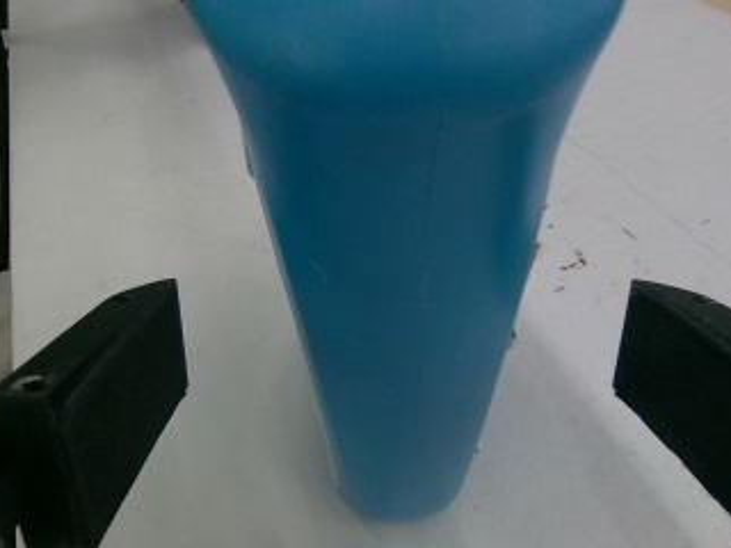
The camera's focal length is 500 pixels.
**Question:** Looking at this photo, what's the depth of the bottle located at (407,229) (centimeters)? Roughly is fine. Answer in JSON.
**Answer:** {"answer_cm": 6}

**Question:** What's the depth to pixel (332,297) (centimeters)? Roughly is fine. Answer in JSON.
**Answer:** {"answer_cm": 7}

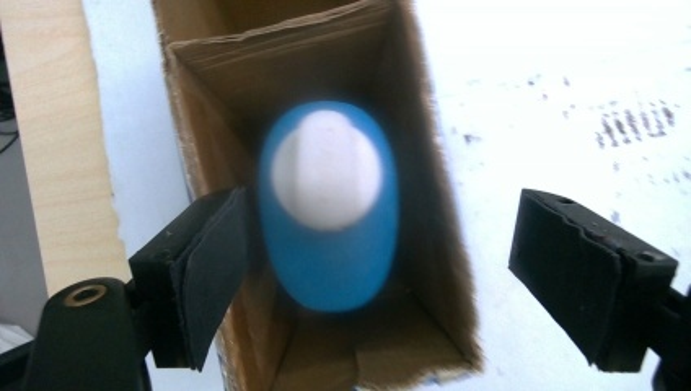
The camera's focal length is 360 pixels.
**Question:** Looking at this photo, what's the depth of pixel (312,124) (centimeters)? Roughly is fine. Answer in JSON.
**Answer:** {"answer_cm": 10}

**Question:** What's the depth to the blue bottle located at (330,215) (centimeters)? Roughly is fine. Answer in JSON.
**Answer:** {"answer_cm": 10}

